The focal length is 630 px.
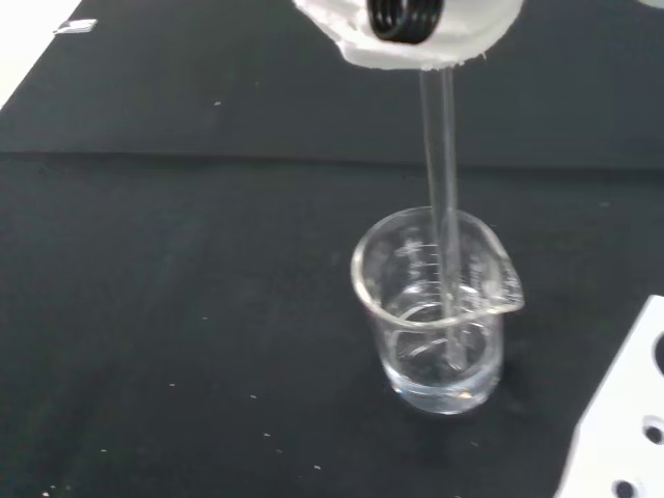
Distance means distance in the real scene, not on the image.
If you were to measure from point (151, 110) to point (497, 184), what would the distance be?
30.8 cm

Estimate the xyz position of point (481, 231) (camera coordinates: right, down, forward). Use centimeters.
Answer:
(6.8, -0.8, 29.4)

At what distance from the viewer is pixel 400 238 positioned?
31.9 cm

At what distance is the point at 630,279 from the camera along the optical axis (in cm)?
37.4

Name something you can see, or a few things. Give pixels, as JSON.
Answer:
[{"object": "thin glass rod", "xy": [441, 197]}, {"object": "small clear beaker", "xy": [436, 307]}]

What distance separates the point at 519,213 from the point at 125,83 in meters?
0.383

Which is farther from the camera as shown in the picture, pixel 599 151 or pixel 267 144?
pixel 267 144

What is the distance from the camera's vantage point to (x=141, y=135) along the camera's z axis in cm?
54.0

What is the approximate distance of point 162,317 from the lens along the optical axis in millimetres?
419

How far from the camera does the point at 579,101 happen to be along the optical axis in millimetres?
470

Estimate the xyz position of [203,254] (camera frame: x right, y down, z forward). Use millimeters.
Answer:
(-92, 3, 447)

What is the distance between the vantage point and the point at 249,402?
0.371m

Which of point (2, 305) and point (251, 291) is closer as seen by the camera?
point (251, 291)

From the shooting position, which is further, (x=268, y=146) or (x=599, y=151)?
(x=268, y=146)

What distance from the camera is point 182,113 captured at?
54.9 cm

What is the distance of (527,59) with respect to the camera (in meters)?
0.509

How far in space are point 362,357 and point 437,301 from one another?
0.057 m

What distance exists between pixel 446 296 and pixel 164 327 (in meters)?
0.185
